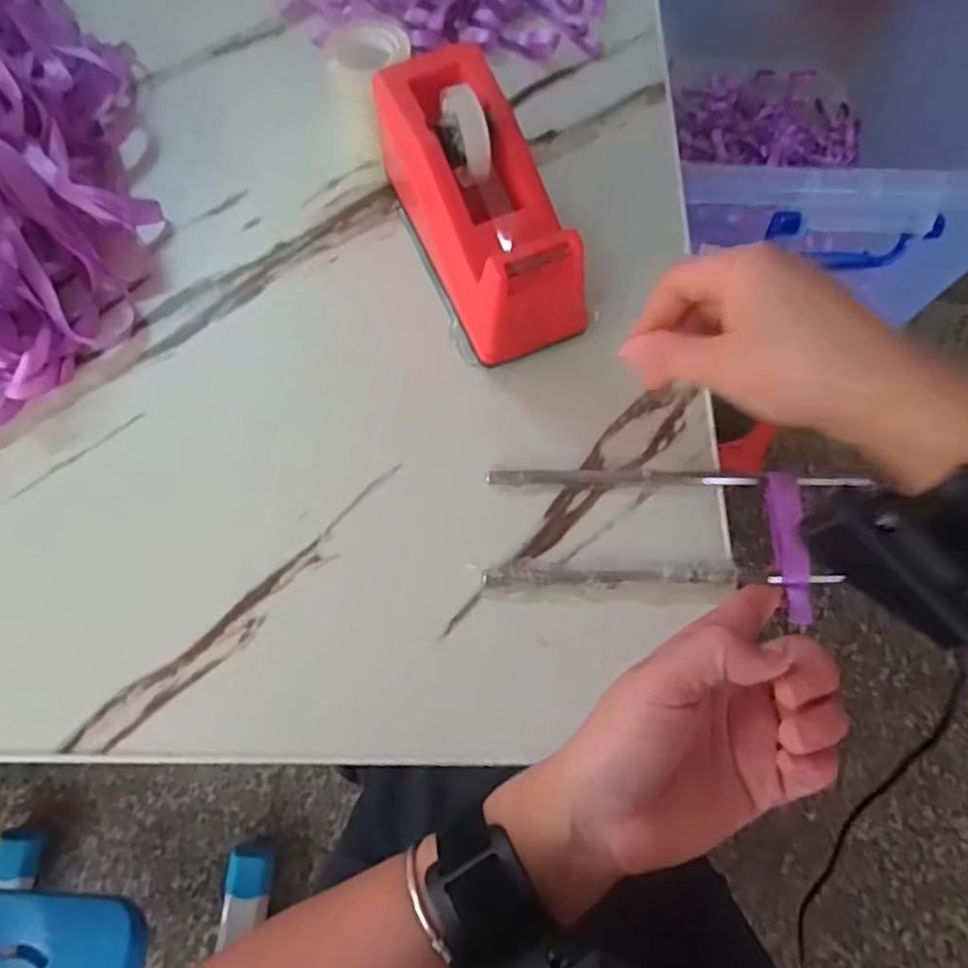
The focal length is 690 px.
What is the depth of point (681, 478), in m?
0.33
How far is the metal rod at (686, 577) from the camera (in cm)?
31.6
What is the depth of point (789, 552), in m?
0.31
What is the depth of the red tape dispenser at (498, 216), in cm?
35.3
